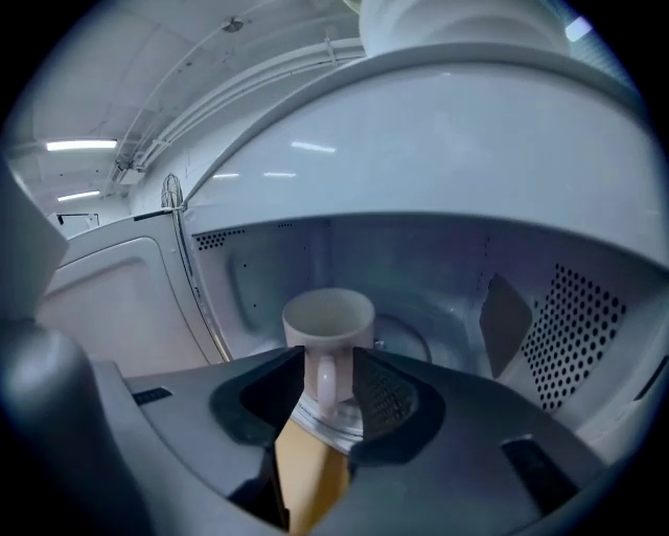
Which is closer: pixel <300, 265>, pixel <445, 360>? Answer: pixel <445, 360>
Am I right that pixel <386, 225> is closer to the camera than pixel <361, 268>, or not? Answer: yep
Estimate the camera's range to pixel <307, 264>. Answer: about 31.1 cm
